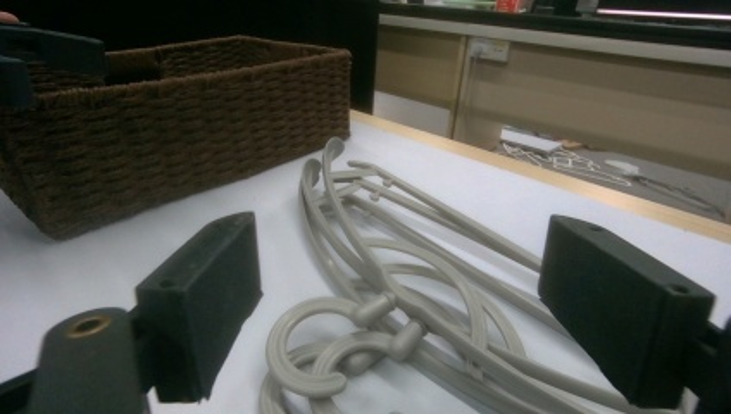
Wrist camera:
Question: What's the distance from my viewpoint to the basket at pixel <173, 111>? (Unit: cm) Leave out the unit.
Answer: 36.0

Question: I'd like to know which is nearer the camera: the surface at <573, 181> or the surface at <40, 131>.
Answer: surface at <40, 131>

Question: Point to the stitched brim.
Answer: No stitched brim visible.

Question: i need the depth for the surface at <185, 137>
(Unit: cm) Leave out the unit.
Answer: 37.7

